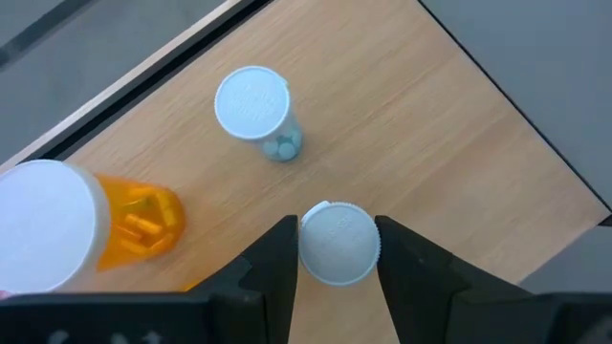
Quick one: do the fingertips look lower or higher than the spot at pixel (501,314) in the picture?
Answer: Higher.
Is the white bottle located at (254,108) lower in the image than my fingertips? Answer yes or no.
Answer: No.
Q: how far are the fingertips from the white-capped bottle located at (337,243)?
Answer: ~1.2 centimetres.
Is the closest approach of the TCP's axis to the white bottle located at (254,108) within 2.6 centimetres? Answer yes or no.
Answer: No.
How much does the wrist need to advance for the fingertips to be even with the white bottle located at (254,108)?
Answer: ~0.8 centimetres.
